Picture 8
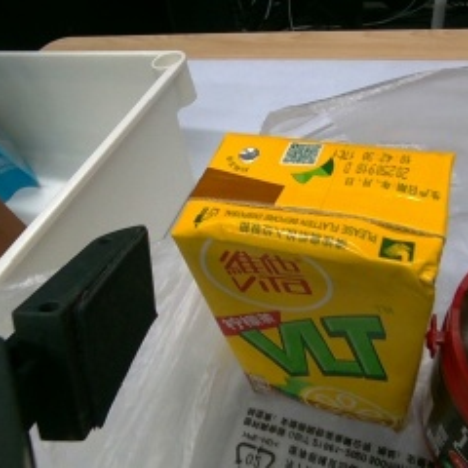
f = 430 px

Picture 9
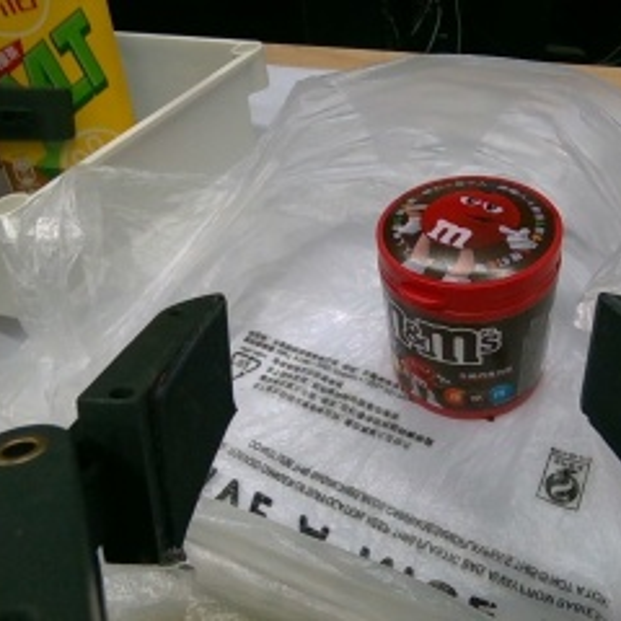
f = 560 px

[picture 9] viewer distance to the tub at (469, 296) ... 0.177 m
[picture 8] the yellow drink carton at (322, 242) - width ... 0.061 m
